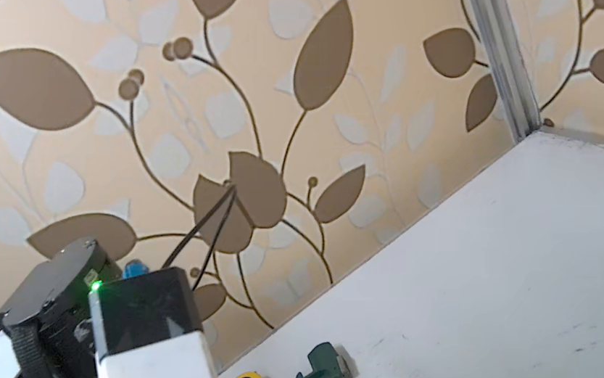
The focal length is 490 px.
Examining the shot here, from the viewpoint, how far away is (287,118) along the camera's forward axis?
75.9 centimetres

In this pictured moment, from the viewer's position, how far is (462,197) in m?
0.819

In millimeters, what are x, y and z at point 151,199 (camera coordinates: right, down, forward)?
(-227, 14, 704)

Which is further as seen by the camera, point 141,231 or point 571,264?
point 141,231

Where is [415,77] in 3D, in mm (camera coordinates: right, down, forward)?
(167, -158, 828)

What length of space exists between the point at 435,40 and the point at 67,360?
729mm

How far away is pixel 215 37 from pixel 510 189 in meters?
0.473

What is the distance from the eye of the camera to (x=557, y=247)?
0.656 meters

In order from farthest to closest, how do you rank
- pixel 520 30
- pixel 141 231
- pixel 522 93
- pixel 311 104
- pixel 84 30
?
pixel 522 93, pixel 520 30, pixel 311 104, pixel 141 231, pixel 84 30

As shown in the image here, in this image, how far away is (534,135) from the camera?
2.827 ft

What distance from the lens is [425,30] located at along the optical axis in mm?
813

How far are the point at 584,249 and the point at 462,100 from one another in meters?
0.320

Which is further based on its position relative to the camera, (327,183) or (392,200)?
(392,200)

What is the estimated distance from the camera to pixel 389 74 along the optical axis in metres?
0.808

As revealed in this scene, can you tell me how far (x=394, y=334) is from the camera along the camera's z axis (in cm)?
65.4

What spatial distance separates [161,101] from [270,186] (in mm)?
210

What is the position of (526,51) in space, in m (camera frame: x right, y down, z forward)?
(0.329, -0.190, 0.842)

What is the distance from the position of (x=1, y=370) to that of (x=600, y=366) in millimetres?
533

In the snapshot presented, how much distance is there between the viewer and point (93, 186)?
2.189ft

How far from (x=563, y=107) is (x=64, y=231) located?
2.541 ft

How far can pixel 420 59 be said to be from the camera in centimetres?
82.3

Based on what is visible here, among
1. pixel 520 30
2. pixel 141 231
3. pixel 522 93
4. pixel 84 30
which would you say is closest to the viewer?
pixel 84 30

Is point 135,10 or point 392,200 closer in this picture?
point 135,10
